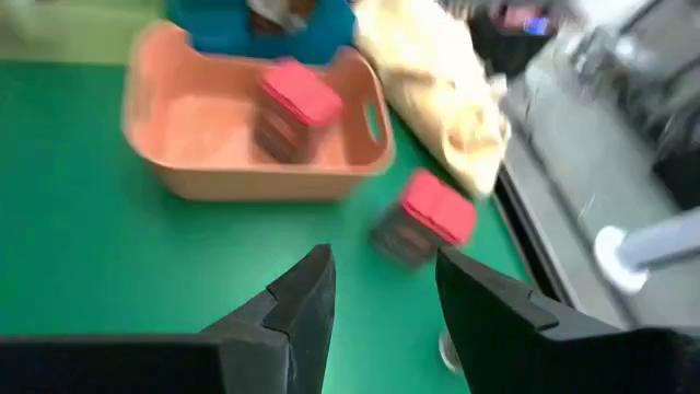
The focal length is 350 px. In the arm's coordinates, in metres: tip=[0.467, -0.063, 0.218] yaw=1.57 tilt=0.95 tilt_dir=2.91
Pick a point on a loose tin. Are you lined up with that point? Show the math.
Loose tin: pixel (439, 213)
Spot straight below the gripper: (288, 355)
Offset right in the image: about 0.103 m
Offset up in the image: about 0.103 m
Image right, in the arm's axes = (cos(yaw), sin(yaw)) = (cos(1.57), sin(1.57)) = (0.001, 1.000)
Image up, in the arm's axes = (-sin(yaw), cos(yaw)) = (-1.000, 0.001)
Move = offset right * image right + offset up * image up = 0.103 * (0.001, 1.000) + 0.103 * (-1.000, 0.001) = (-0.103, 0.103) m
New position = tip + move = (0.467, -0.063) + (-0.103, 0.103) = (0.364, 0.040) m
Distance to move = sqrt((-0.103)^2 + 0.103^2) = 0.146 m
Lined up (within 0.02 m)? 0.146 >= 0.02, so no
